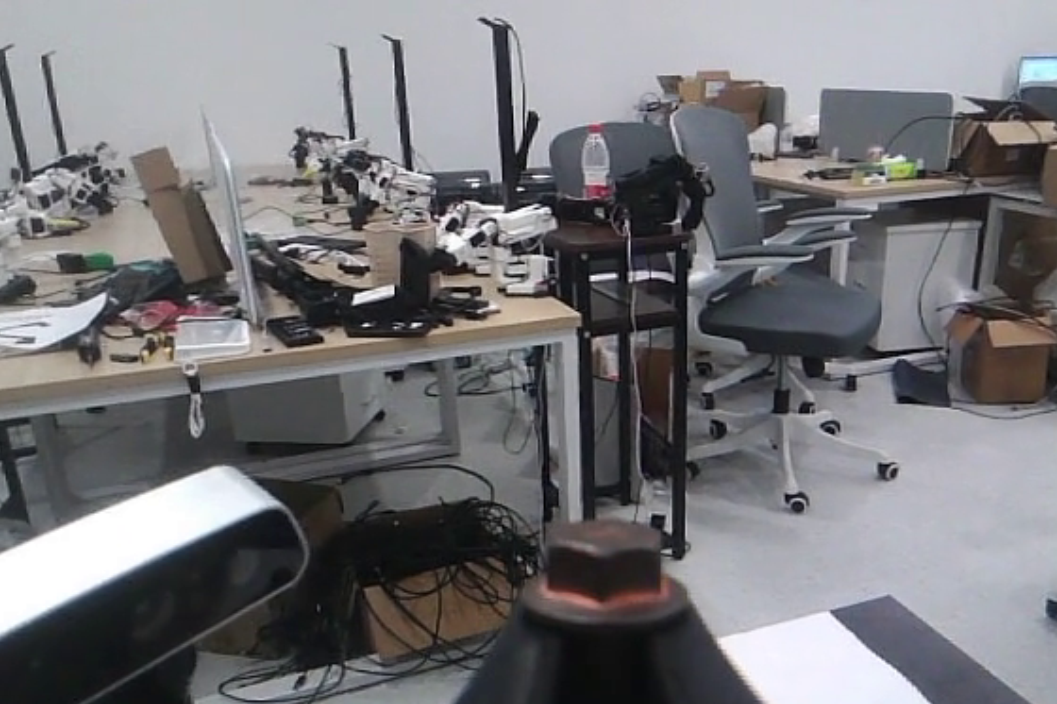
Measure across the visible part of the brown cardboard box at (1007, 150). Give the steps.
Physical size ≈ 19.0 cm
Edge pixels: (1007, 121), (1007, 174)
Size in pixels = 174 - 121 = 53 px
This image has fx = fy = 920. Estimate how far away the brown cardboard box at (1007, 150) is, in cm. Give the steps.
Distance = focal length * physical size / size in pixels = 920 * 19.0 / 53 = 329.8 cm
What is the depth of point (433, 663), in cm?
192.9
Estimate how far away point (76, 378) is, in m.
1.51
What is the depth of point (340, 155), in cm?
332.8
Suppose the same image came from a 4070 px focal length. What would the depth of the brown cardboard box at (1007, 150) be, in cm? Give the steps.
Distance = focal length * physical size / size in pixels = 4070 * 19.0 / 53 = 1459.1 cm
